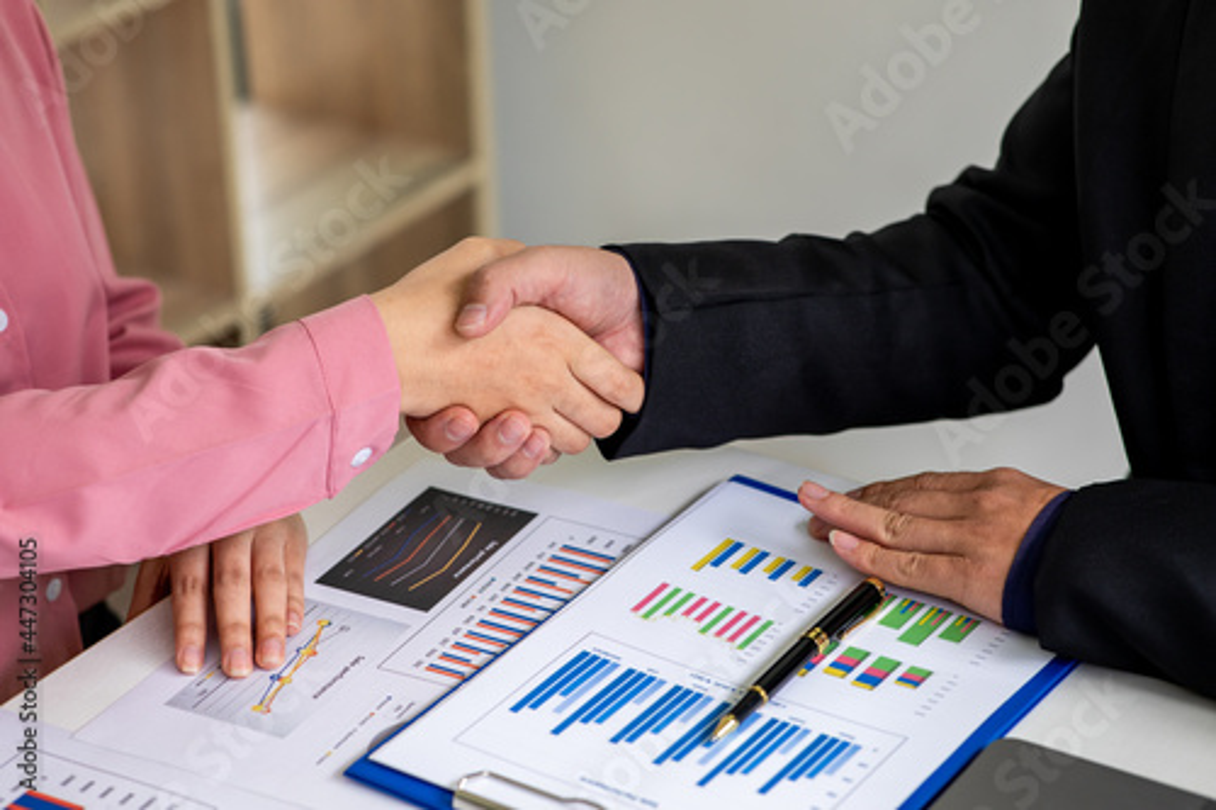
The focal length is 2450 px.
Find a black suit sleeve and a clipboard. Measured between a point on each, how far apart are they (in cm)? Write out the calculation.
Black suit sleeve: pixel (871, 310), depth ≈ 121.1 cm
Clipboard: pixel (550, 799), depth ≈ 92.6 cm
Difference across the image ≈ 24.8 cm
Depth difference = 121.1 - 92.6 = 28.5 cm
Straight-line distance = sqrt(difference across the image^2 + depth difference^2) = sqrt(24.8^2 + 28.5^2) = 37.8 cm
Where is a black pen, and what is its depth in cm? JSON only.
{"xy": [806, 650], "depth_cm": 100.1}
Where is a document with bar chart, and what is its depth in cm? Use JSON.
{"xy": [378, 631], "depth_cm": 104.3}
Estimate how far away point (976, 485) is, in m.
1.090
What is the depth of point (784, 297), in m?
1.195
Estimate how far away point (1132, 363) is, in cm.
114.5
